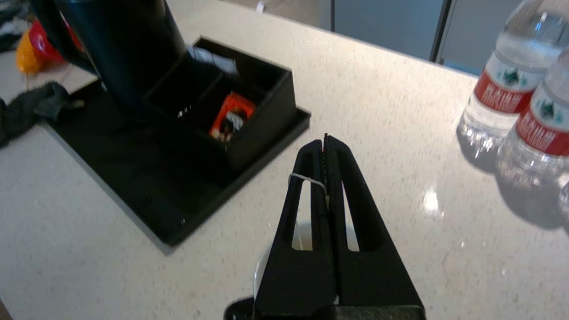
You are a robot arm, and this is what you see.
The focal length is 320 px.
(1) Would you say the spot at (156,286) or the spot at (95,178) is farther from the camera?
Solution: The spot at (95,178).
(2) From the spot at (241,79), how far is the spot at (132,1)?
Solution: 14.7 cm.
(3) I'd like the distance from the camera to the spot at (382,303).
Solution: 6.7 cm.
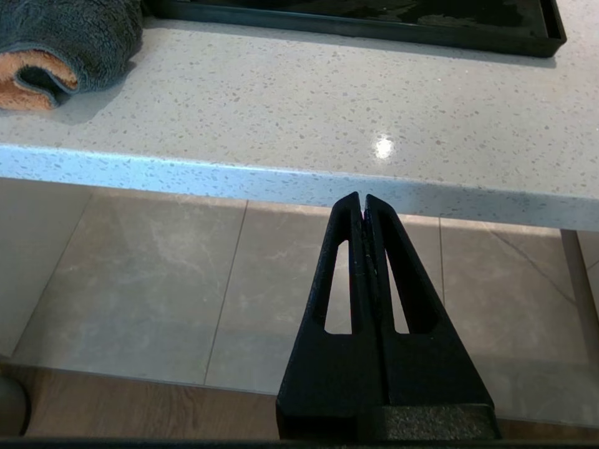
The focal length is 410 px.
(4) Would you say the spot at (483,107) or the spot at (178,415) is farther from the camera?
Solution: The spot at (178,415).
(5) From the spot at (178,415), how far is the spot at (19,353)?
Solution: 48.4 cm.
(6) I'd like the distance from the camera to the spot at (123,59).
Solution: 31.8 cm.
